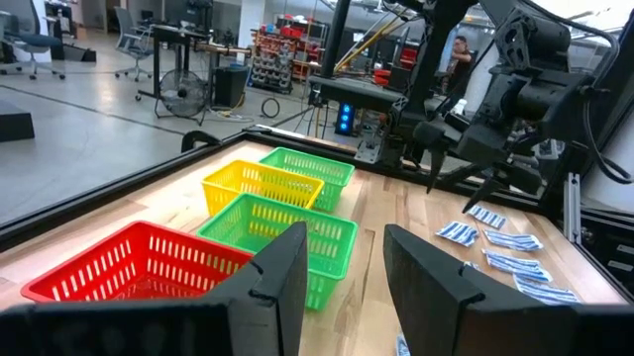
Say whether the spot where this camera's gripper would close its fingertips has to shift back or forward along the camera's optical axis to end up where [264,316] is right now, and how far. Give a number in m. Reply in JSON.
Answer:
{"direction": "back", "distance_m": 0.057}

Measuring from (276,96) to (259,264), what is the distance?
430.0 centimetres

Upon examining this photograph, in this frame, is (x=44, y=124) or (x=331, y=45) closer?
(x=331, y=45)

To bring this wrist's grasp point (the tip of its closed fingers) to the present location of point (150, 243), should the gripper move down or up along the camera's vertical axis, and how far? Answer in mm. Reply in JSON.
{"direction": "down", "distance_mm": 45}

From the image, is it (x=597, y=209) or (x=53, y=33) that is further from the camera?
(x=53, y=33)

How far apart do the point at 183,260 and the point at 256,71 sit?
407.9cm

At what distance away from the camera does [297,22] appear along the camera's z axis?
3.757 m

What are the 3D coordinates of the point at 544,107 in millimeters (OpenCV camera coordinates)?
(263, -87, 372)

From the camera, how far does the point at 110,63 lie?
4.238m

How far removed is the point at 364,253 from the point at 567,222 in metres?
0.467

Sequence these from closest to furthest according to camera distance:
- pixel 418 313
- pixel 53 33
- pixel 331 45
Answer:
pixel 418 313
pixel 331 45
pixel 53 33

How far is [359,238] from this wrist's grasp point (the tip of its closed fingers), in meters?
0.386

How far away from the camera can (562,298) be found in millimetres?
432

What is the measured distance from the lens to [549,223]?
2.204 feet

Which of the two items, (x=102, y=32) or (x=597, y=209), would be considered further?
(x=102, y=32)

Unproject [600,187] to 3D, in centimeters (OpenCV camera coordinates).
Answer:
(57.9, 1.3, 65.4)

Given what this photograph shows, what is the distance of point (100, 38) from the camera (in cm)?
475.2

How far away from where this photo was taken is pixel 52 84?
348.6 cm

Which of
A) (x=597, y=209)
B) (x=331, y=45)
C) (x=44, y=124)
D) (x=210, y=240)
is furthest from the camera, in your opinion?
(x=44, y=124)

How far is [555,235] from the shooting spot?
619mm

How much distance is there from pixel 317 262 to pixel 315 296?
3.14 inches

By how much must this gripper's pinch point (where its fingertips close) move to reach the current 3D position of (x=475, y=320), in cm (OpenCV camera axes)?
(1.7, 0.6, -5.4)

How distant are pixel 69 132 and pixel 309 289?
9.804 feet

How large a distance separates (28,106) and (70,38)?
207.7cm

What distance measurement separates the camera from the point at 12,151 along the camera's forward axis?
207.2cm

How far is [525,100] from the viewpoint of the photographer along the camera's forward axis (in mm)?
392

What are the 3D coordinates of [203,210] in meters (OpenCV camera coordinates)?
(-0.175, 0.044, 0.482)
